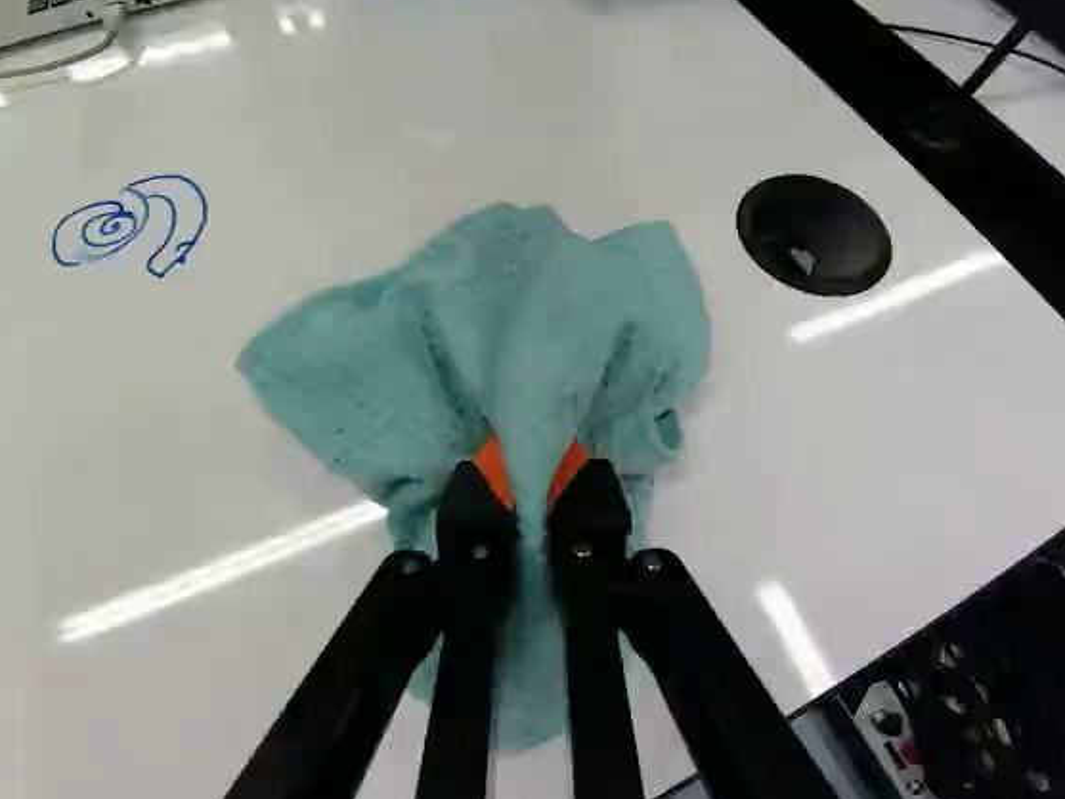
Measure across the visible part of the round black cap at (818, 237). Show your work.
Physical span ≈ 8.9 cm
Opposite edges: (741, 199), (885, 271)
Apparent span = sqrt((885 - 741)^2 + (271 - 199)^2) = 161 px
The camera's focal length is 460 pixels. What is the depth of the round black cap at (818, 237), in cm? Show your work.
Depth = focal length * physical span / apparent span = 460 * 8.9 / 161 = 25.4 cm
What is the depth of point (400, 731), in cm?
16.6
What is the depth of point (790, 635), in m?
0.182
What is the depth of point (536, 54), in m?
0.330
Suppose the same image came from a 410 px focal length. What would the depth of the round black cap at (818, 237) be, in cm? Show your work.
Depth = focal length * physical span / apparent span = 410 * 8.9 / 161 = 22.7 cm
